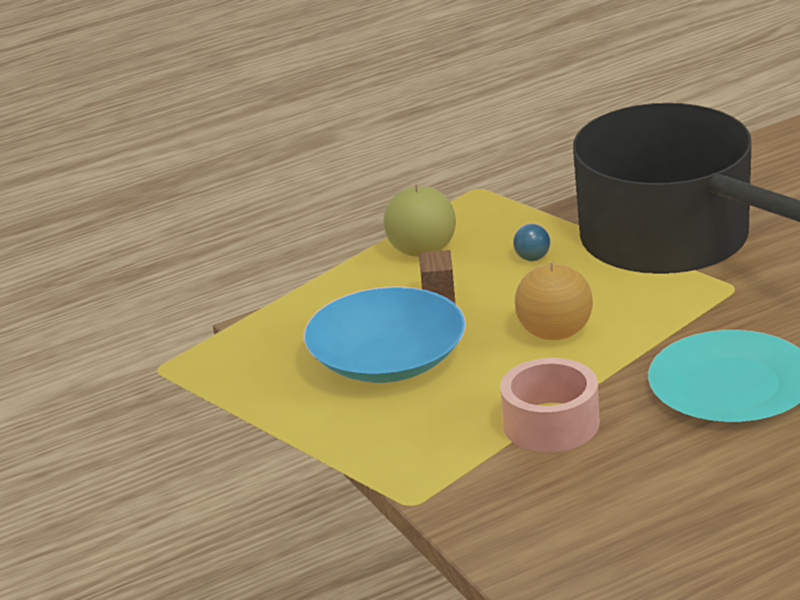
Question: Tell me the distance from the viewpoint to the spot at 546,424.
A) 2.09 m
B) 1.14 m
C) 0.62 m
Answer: A) 2.09 m

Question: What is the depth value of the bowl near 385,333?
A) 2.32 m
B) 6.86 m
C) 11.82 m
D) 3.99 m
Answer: A) 2.32 m

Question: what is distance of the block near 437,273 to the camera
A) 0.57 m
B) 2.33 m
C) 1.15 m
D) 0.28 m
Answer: B) 2.33 m

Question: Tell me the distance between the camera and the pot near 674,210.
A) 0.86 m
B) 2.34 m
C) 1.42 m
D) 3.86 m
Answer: B) 2.34 m

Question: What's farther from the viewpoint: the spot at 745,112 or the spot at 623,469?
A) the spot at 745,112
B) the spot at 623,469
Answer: A) the spot at 745,112

